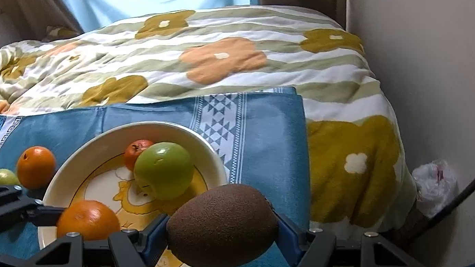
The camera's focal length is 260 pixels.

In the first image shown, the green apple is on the left.
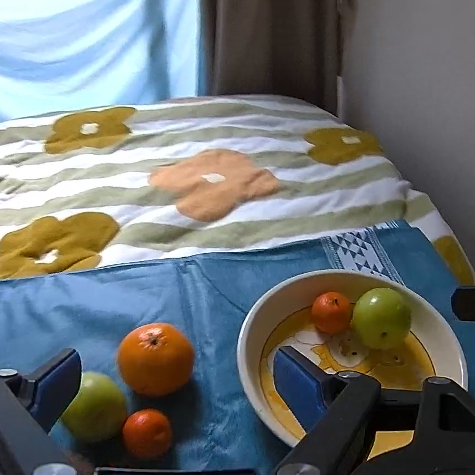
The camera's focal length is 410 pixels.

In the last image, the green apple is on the right.
